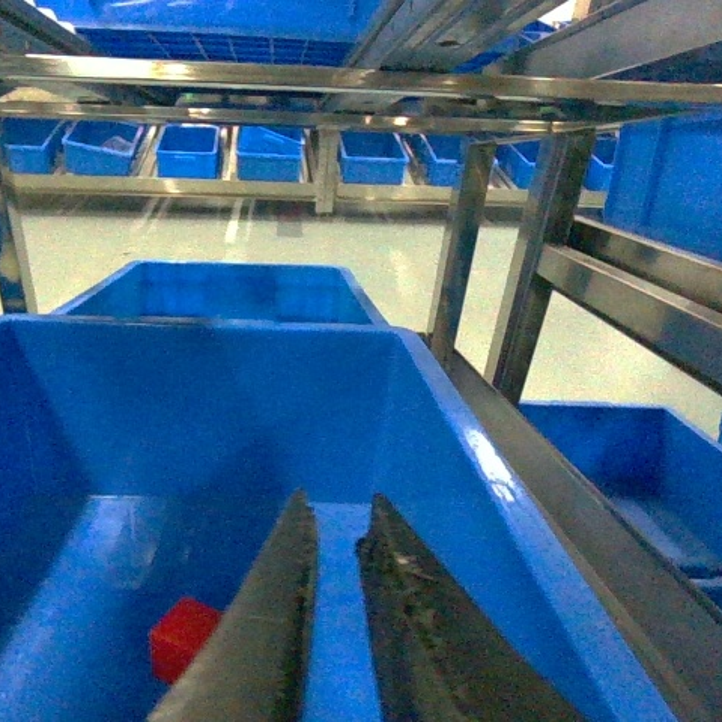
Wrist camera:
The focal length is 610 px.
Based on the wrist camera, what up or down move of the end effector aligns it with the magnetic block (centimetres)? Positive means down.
24.5

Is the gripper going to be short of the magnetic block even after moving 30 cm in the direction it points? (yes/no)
No

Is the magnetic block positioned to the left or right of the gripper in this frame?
left

